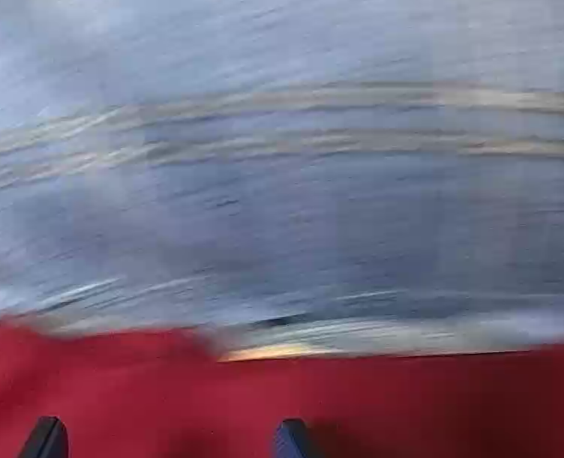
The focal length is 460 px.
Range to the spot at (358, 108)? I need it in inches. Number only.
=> 6.1
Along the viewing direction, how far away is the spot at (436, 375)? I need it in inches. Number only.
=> 6.7
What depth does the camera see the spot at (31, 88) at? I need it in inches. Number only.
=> 6.8
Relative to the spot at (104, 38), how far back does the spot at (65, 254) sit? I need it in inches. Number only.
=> 2.0
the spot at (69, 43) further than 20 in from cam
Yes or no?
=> No
